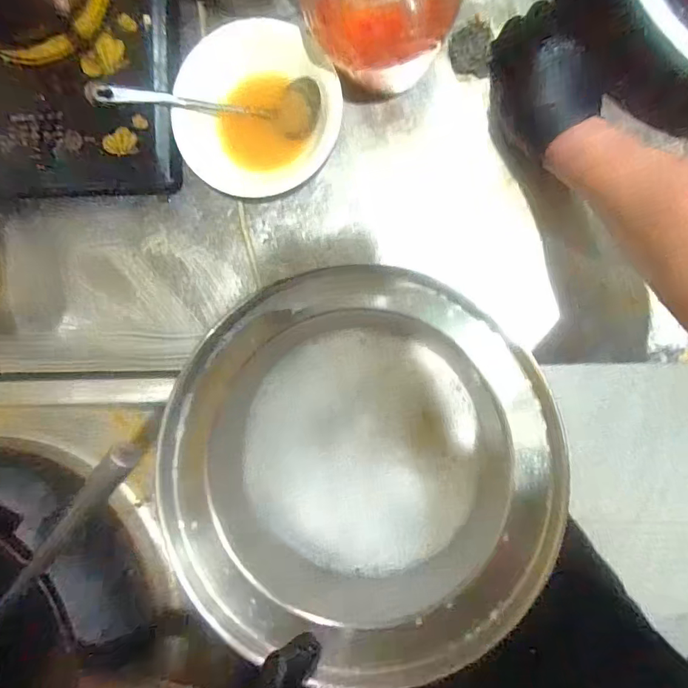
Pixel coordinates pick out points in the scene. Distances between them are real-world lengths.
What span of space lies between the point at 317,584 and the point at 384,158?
0.43 meters

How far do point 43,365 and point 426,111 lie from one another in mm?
560

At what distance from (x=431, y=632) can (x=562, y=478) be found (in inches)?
5.63

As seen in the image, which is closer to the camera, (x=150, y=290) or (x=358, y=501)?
(x=358, y=501)

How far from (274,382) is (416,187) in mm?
262

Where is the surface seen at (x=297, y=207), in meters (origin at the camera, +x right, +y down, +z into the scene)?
(-0.050, -0.149, 0.518)

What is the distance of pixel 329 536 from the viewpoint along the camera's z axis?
1.454ft

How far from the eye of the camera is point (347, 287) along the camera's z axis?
409 millimetres

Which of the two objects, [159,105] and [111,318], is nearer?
[159,105]

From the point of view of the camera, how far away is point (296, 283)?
0.41 meters

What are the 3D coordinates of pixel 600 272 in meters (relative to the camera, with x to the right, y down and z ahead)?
(0.262, -0.073, 0.484)

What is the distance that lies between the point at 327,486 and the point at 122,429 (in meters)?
0.29

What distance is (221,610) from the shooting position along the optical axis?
1.150ft

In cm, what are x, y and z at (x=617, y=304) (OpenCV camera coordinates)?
(27.9, -4.0, 48.3)

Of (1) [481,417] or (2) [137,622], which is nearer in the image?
(1) [481,417]

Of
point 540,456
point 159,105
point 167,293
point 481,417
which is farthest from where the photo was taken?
point 167,293

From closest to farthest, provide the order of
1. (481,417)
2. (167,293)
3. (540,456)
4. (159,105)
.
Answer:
(540,456)
(481,417)
(159,105)
(167,293)

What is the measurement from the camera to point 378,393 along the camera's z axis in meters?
0.45

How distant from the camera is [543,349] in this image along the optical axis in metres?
0.51

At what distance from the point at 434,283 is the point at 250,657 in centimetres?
30.6

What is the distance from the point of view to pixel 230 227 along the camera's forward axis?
1.723ft

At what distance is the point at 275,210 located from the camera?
52.1cm

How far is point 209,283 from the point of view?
53.4 centimetres
